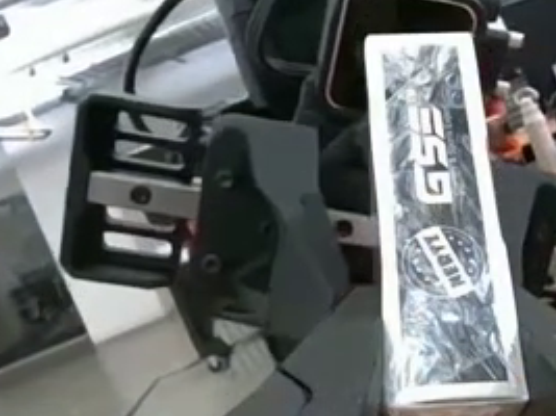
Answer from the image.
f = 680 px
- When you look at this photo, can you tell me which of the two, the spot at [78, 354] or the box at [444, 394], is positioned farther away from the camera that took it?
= spot at [78, 354]
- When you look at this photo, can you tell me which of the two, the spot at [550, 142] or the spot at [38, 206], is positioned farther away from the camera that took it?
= spot at [38, 206]
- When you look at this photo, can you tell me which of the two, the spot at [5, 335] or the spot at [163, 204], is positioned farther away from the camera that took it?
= spot at [5, 335]
